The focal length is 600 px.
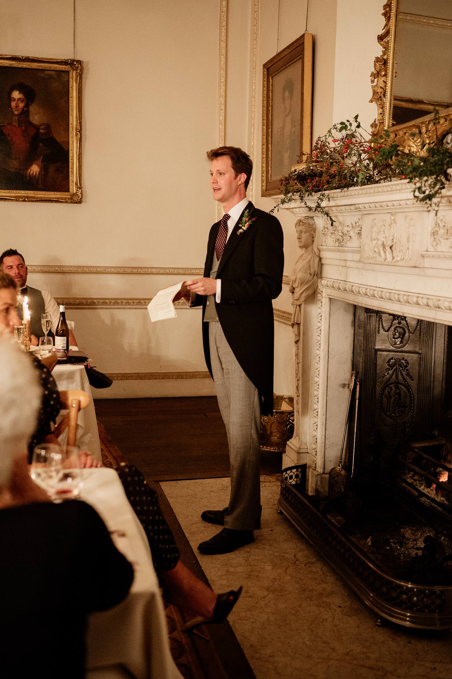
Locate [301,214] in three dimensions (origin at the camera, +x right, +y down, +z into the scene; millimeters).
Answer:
(431, -714, 3414)

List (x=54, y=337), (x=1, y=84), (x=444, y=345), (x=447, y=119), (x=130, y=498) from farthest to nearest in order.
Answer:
1. (x=1, y=84)
2. (x=54, y=337)
3. (x=444, y=345)
4. (x=447, y=119)
5. (x=130, y=498)

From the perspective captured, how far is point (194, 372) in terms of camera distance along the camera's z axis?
6.11 m

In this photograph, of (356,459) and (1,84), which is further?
(1,84)

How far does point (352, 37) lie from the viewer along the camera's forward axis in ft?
11.3

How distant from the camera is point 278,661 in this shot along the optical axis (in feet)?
7.04

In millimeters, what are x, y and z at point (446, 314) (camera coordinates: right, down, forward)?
(853, -96, 2314)

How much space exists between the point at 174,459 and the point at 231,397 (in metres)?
1.49

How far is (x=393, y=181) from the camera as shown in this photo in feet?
7.86

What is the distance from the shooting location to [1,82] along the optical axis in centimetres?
533

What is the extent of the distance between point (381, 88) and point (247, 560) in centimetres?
245

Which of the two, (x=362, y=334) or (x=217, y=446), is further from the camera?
(x=217, y=446)

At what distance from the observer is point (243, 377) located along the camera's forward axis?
2.86m

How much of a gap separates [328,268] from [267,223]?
0.64m

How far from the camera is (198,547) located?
2904 mm

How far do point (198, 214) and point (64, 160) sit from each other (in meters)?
1.35

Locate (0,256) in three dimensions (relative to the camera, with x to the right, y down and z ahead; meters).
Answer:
(-1.70, -0.63, 4.50)

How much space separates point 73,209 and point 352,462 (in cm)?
366

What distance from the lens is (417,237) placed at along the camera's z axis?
7.93 ft

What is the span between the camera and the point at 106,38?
550 cm

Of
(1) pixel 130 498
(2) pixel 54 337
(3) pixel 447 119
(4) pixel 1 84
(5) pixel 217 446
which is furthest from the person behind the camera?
(4) pixel 1 84

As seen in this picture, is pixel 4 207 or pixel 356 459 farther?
pixel 4 207

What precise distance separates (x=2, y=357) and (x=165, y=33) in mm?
5255
